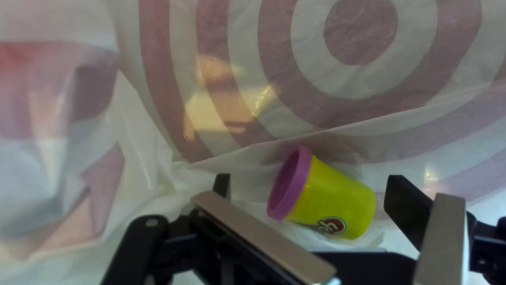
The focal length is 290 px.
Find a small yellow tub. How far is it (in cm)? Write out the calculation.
Location: (334, 198)
Edge pixels: (277, 177), (370, 223)
Size in the image = sqrt((370 - 277)^2 + (223 - 177)^2) = 104 px
Real size: about 6.6 cm
Distance = focal length * real size / size in the image = 290 * 6.6 / 104 = 18.4 cm
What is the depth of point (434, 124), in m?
0.183
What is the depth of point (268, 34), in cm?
19.3
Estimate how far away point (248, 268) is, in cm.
9.3
